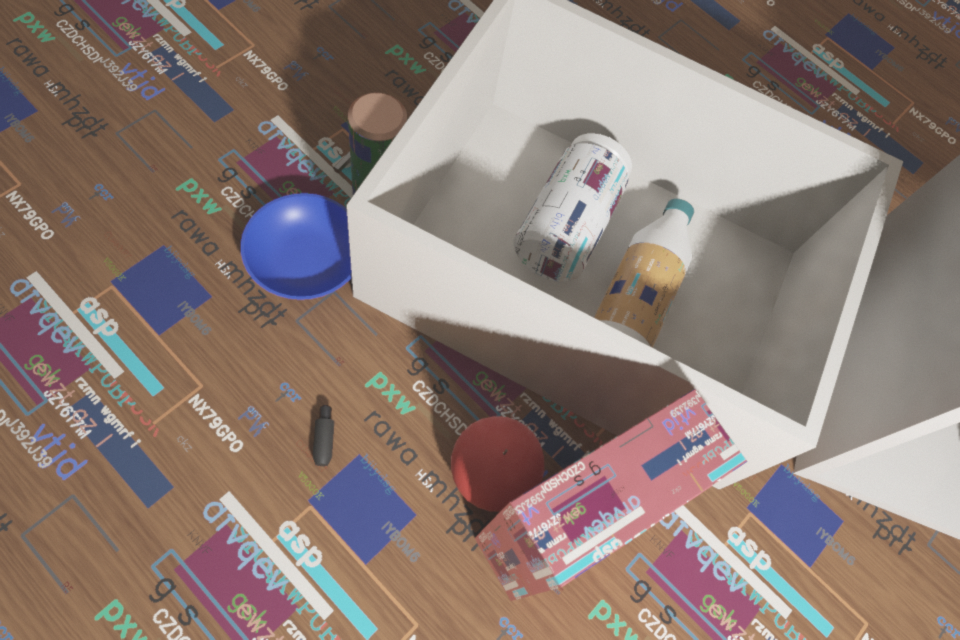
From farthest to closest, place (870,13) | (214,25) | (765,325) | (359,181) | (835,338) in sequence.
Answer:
(870,13)
(214,25)
(765,325)
(359,181)
(835,338)

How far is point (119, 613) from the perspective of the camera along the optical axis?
0.595m

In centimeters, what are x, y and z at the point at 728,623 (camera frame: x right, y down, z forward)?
(22.1, 27.0, 65.1)

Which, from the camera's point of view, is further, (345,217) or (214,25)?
(214,25)

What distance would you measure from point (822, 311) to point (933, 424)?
0.436ft

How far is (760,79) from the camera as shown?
91.6 cm

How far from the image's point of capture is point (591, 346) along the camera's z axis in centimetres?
57.9

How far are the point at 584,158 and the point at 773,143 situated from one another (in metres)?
0.180

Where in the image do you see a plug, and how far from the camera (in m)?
(323, 437), 0.654 m

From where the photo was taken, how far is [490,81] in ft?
2.553

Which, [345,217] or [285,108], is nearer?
[345,217]

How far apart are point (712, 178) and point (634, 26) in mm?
269

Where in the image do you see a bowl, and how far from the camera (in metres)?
(298, 246), 0.740 metres

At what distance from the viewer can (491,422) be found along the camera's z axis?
631 mm

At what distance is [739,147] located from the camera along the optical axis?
0.727m

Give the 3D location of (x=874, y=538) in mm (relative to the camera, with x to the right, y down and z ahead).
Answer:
(376, 208, 699)

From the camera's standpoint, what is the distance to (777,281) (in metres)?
0.797

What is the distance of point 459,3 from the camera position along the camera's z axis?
0.903 metres

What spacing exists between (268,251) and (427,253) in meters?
0.228
